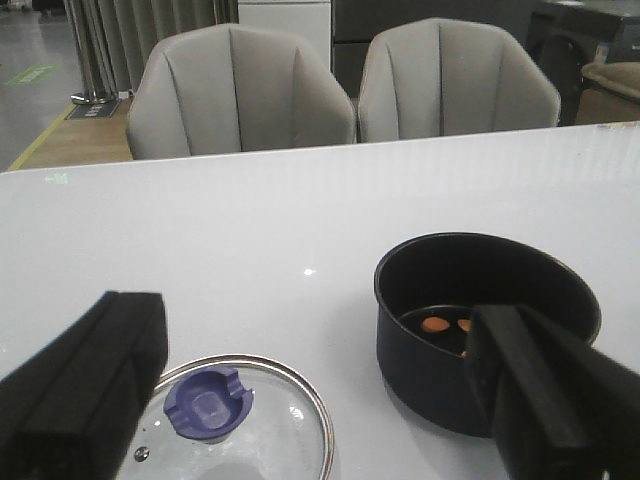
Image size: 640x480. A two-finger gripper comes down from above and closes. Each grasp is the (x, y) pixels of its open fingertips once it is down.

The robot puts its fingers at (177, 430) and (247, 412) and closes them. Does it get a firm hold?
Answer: No

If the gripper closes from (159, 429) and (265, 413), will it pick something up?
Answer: Yes

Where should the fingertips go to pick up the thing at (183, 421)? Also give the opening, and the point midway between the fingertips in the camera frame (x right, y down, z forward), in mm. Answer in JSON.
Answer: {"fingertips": [[153, 445], [270, 412]], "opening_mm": 82, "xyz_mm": [-76, 149, 355]}

